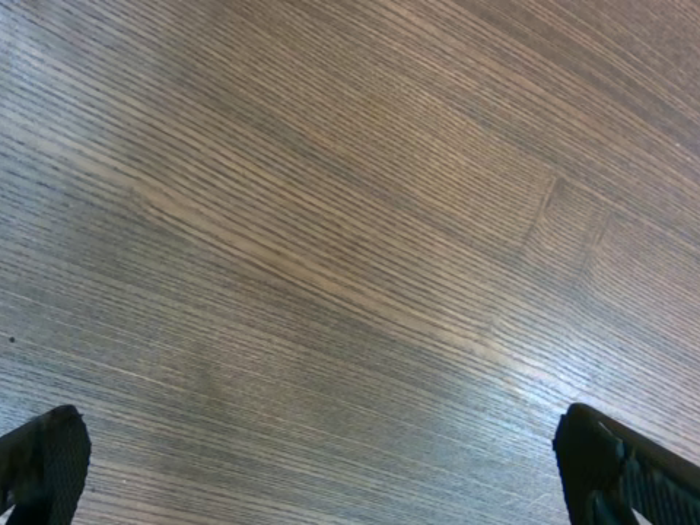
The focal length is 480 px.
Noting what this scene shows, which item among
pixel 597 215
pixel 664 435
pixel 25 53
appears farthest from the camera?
pixel 664 435

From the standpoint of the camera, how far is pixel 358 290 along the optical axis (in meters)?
0.202

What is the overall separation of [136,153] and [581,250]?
0.674ft

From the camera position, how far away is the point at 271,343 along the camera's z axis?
0.631 feet

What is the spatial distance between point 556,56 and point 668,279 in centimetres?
13.0

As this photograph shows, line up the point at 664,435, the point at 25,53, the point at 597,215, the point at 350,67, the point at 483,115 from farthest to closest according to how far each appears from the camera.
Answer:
the point at 664,435
the point at 597,215
the point at 483,115
the point at 350,67
the point at 25,53

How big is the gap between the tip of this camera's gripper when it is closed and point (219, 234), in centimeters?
10.9

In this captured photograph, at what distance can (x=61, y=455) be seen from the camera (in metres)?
0.084

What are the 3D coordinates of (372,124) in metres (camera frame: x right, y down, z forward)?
(0.009, -0.058, 0.200)

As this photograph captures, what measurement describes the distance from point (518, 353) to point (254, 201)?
0.142 metres

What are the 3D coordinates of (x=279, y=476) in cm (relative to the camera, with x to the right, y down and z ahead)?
(-3.0, 9.0, 19.7)

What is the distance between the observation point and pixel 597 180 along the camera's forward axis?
23.7cm

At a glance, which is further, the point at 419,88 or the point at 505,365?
the point at 505,365

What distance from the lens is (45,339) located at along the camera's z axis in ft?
0.546

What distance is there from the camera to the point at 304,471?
0.200 meters

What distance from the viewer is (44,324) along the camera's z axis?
0.166 meters

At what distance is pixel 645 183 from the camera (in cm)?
24.6

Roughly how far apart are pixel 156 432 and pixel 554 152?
21.4 centimetres

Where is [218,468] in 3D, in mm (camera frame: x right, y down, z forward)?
(-54, 84, 189)

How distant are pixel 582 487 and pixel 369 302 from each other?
12.3 centimetres

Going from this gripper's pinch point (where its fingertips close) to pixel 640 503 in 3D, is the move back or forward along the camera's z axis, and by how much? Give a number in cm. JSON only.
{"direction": "back", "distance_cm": 2.1}

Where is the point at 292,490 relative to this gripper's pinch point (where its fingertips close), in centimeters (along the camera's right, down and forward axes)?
(-1.9, 6.3, 10.4)

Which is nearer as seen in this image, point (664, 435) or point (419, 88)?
point (419, 88)

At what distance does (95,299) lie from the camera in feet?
0.561

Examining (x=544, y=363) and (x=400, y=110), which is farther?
(x=544, y=363)

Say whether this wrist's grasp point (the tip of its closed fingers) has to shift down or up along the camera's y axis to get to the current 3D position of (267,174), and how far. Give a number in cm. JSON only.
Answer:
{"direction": "up", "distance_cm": 6.9}
